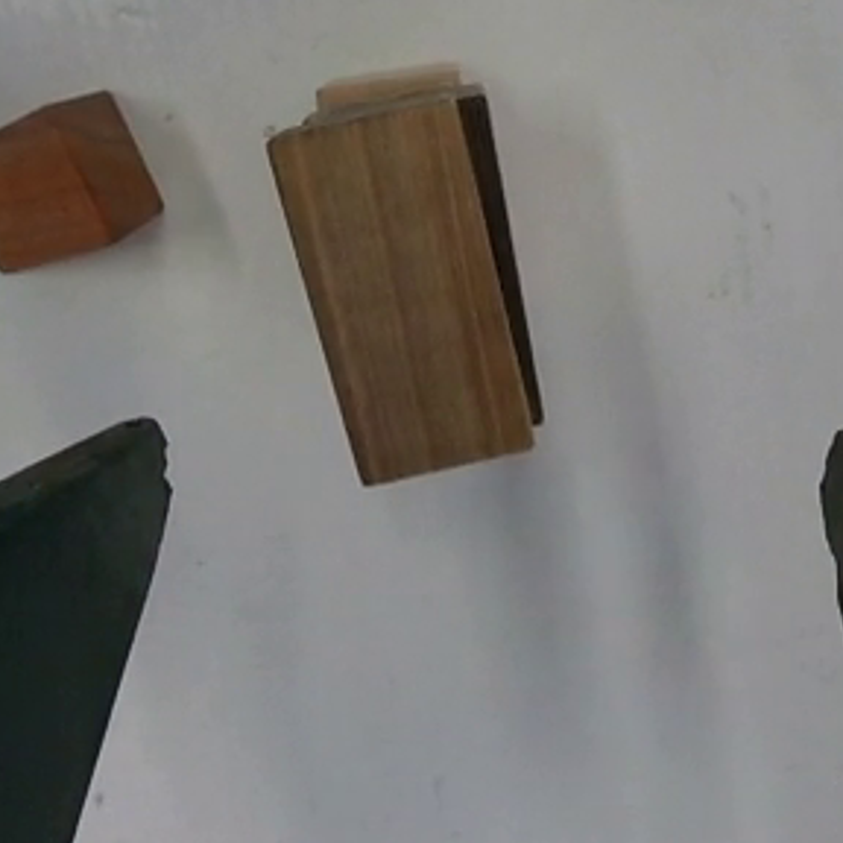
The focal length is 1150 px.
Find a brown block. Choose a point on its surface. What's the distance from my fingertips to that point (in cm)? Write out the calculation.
Where the fingertips would meet: at (492, 450), depth ≈ 14.9 cm
Brown block: at (57, 182), depth ≈ 22.8 cm
Ahead = object depth - fingertip depth = 22.8 - 14.9 = 7.9 cm
Right of the fingertips ≈ -8.9 cm
Down from the fingertips ≈ -4.3 cm
Straight-line distance = √(ahead² + right² + down²) = √(7.9² + (-8.9)² + (-4.3)²) = 12.7 cm
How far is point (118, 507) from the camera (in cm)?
13.3
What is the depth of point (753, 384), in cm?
28.8
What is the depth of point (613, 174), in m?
0.27
